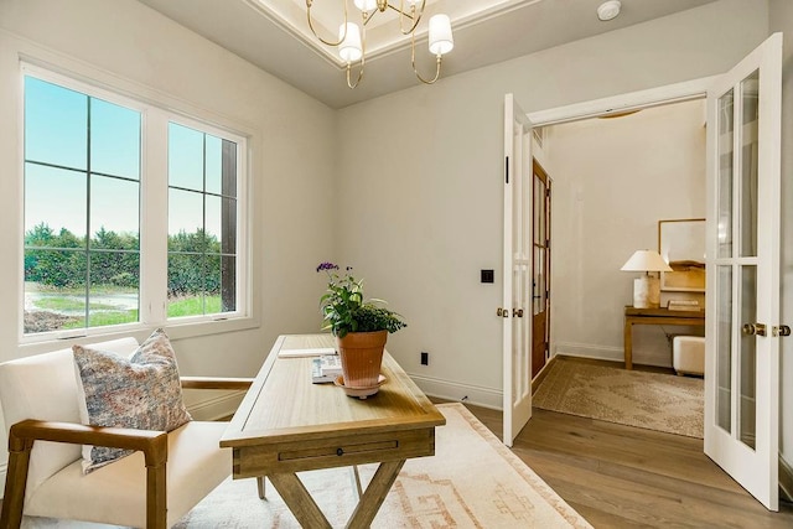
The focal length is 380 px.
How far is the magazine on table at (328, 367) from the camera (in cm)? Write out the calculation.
Opposite edges: (311, 369), (342, 369)
Real size: about 12.3 cm
Apparent size = 342 - 311 = 31 px
Distance = focal length * real size / apparent size = 380 * 12.3 / 31 = 150.8 cm
